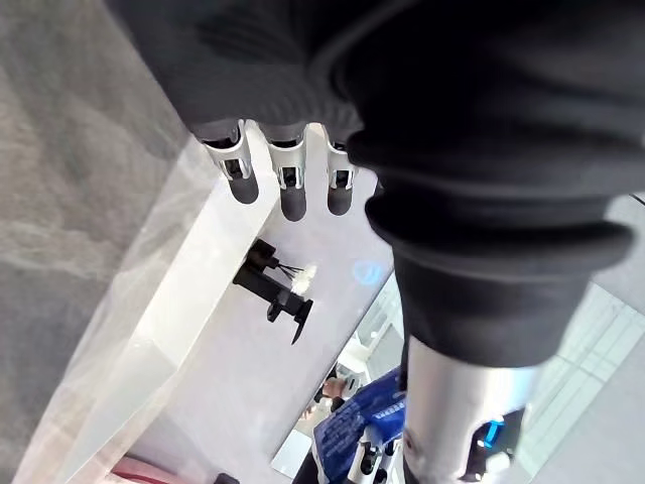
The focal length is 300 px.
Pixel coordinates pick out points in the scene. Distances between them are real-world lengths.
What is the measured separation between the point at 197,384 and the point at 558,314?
776 mm

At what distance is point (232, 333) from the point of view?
26.96 inches

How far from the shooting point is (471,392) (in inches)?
3.47

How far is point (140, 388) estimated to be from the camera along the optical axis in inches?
19.41

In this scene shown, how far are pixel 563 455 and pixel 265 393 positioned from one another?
2.549 feet

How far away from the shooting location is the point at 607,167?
0.152 ft

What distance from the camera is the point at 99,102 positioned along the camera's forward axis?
159mm

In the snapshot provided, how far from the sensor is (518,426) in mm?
104

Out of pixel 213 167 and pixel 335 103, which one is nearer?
pixel 335 103

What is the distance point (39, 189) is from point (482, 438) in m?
0.24

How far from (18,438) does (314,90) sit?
27.1 centimetres

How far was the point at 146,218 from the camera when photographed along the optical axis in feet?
0.56

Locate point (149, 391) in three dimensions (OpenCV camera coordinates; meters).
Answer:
(-0.298, 0.227, 0.500)

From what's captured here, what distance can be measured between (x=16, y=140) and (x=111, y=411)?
414 mm

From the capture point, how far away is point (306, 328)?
69.4cm

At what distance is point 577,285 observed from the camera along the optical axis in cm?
6.1

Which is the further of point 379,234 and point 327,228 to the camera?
point 327,228

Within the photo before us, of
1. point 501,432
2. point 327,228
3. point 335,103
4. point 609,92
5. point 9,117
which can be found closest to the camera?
point 609,92

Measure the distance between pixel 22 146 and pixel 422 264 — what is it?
0.21 meters

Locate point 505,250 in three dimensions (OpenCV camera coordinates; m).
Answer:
(0.031, 0.000, 0.053)

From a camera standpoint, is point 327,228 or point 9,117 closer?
point 9,117

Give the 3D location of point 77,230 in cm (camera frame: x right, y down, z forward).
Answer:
(-14.0, -1.2, 16.7)

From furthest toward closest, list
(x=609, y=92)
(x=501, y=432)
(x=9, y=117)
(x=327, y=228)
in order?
1. (x=327, y=228)
2. (x=9, y=117)
3. (x=501, y=432)
4. (x=609, y=92)
